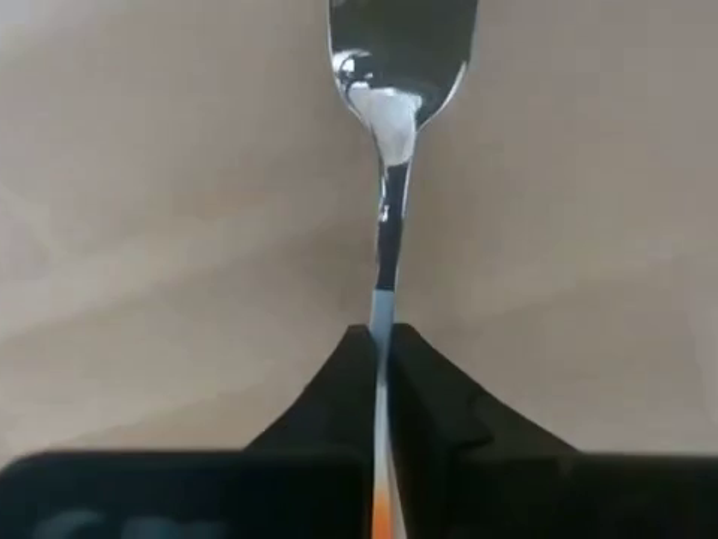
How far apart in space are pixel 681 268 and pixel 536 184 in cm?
3.9

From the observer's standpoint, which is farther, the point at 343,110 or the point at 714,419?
the point at 714,419

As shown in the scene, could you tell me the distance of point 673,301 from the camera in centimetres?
11.4

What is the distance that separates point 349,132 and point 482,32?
3.3cm

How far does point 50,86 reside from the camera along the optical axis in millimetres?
101

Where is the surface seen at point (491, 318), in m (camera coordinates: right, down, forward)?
(0.031, 0.011, 0.116)

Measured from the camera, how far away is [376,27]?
9.1 centimetres

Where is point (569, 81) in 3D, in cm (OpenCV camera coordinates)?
(4.2, -3.8, 10.0)

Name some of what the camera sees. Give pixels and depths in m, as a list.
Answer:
- fork (385, 195): 0.105 m

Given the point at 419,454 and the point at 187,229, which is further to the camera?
the point at 187,229

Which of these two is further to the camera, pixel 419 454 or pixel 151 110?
pixel 151 110

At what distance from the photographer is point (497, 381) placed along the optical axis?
12.2 centimetres

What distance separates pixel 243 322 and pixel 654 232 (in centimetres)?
9.6

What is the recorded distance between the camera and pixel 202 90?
0.332 feet

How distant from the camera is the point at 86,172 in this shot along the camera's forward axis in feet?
0.352

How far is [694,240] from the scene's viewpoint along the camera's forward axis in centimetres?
11.0

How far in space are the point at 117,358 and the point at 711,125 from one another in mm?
145

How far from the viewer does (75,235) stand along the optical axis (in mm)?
112
